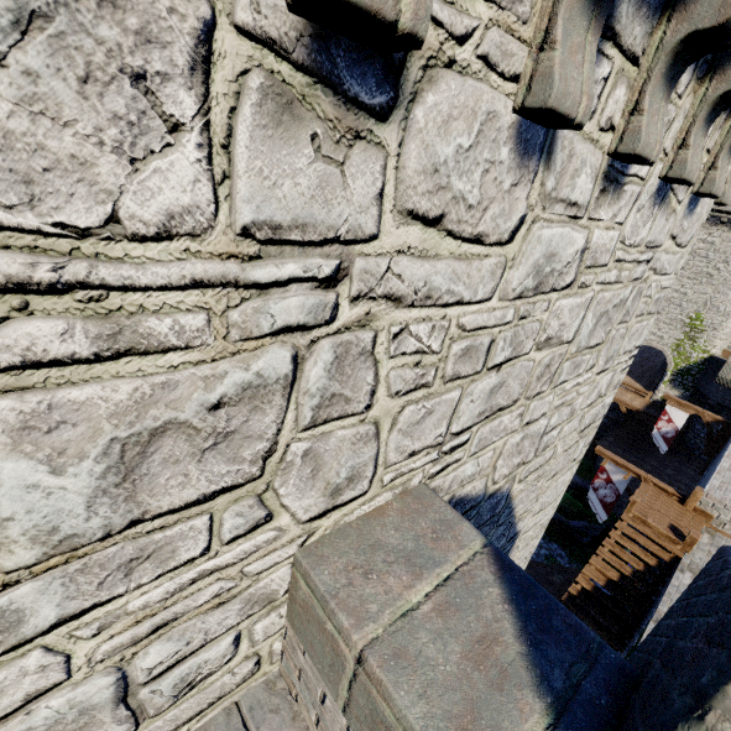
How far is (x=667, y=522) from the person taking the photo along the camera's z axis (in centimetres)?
1285

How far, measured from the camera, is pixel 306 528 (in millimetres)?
1944

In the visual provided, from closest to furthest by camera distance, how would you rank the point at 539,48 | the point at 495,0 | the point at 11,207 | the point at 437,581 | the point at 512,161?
1. the point at 11,207
2. the point at 495,0
3. the point at 539,48
4. the point at 512,161
5. the point at 437,581

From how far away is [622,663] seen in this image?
1.74 m

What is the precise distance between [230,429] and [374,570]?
1087mm

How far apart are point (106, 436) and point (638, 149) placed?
106 inches

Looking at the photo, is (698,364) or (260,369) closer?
(260,369)

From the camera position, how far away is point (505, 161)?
5.38ft

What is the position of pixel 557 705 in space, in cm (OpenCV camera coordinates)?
(75, 133, 156)

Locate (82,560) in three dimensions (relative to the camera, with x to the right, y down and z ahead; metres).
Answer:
(-0.86, 0.60, 1.25)

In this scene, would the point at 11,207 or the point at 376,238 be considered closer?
the point at 11,207

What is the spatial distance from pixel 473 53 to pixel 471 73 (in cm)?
5

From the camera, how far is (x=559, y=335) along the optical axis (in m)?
2.93

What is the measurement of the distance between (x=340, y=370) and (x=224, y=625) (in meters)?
1.34

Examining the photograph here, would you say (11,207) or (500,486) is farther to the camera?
(500,486)

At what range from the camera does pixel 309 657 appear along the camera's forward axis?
6.72 feet

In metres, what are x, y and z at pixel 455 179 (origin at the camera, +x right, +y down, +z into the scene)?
(0.35, -0.72, 1.51)

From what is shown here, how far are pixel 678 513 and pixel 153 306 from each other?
1742 centimetres

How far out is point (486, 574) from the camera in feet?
6.65

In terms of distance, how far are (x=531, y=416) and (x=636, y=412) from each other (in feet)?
108

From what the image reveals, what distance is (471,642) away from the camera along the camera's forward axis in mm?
1719

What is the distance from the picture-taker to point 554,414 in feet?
12.4

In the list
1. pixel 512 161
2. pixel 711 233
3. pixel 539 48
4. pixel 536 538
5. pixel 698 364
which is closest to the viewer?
pixel 539 48
